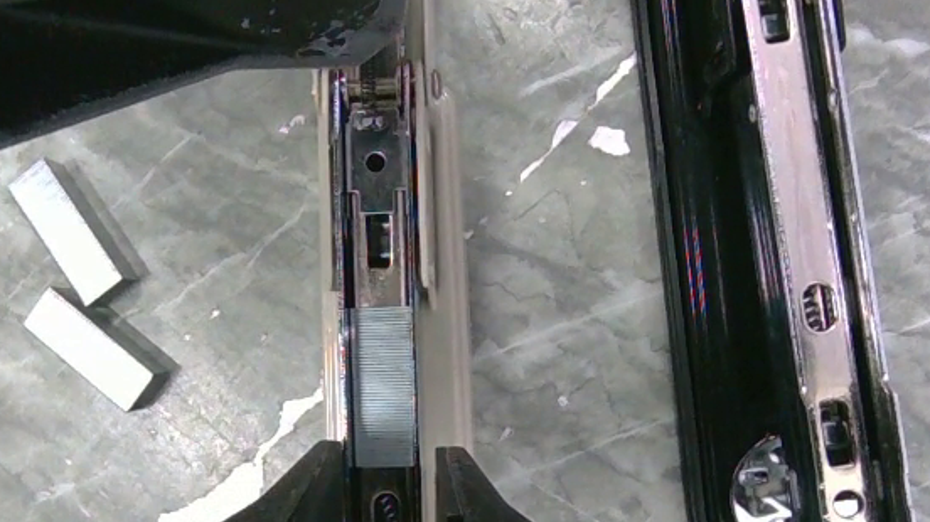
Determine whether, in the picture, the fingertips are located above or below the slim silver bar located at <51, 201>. below
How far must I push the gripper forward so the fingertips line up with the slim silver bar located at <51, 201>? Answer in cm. 6.2
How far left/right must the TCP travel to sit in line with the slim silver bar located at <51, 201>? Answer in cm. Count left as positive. 8.3
